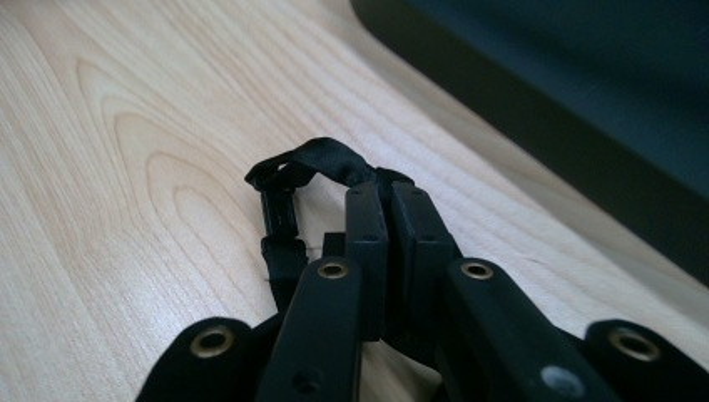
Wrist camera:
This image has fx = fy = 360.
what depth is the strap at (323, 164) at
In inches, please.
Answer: Around 4.3 inches
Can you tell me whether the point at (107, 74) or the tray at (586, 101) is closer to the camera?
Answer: The tray at (586, 101)
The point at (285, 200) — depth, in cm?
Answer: Around 11.6 centimeters
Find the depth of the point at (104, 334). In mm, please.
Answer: Around 116 millimeters
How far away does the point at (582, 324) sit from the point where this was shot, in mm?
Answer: Around 111 millimeters
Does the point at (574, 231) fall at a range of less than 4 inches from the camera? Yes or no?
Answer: No
